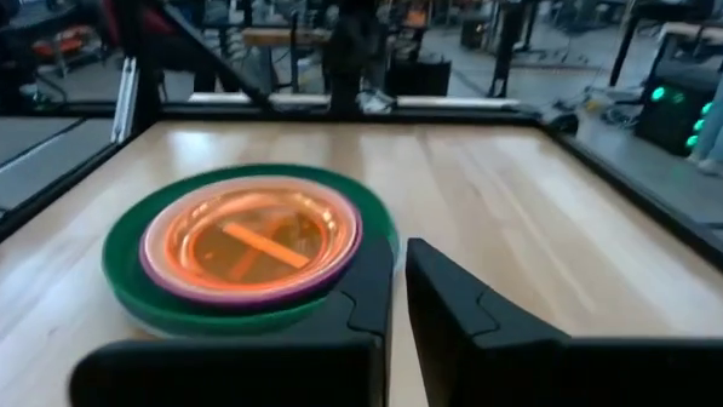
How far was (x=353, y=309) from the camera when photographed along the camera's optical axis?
0.223 feet

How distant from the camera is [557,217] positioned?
455 millimetres

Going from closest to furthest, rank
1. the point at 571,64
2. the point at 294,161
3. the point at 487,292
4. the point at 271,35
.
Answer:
the point at 487,292, the point at 294,161, the point at 271,35, the point at 571,64

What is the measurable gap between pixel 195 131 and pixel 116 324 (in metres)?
0.444

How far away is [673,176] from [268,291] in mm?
3247

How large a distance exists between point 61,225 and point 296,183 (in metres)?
0.253

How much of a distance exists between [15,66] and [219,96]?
352 mm

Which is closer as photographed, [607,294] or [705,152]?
[607,294]

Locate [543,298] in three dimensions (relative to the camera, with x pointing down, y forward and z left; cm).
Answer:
(8.1, 33.7, -15.4)

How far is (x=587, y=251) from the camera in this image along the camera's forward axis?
40.1cm

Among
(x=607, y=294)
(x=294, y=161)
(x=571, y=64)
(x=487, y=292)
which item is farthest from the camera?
(x=571, y=64)

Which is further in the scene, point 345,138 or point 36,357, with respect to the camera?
point 345,138

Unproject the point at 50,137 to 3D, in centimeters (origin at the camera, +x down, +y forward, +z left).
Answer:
(-10.7, 63.2, 50.6)

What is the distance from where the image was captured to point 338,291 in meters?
0.075

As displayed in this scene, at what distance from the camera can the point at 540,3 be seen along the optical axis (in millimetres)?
4430

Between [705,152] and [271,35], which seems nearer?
[271,35]

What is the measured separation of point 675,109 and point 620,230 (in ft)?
10.902

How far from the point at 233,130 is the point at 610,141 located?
3436mm

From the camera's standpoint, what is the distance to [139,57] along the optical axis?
2.163ft

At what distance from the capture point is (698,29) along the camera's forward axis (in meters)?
2.870

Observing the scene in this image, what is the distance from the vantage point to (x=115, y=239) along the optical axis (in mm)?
330

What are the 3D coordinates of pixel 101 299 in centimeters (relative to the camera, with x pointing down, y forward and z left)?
(7.9, 32.1, 21.4)

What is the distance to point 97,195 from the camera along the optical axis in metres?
0.472
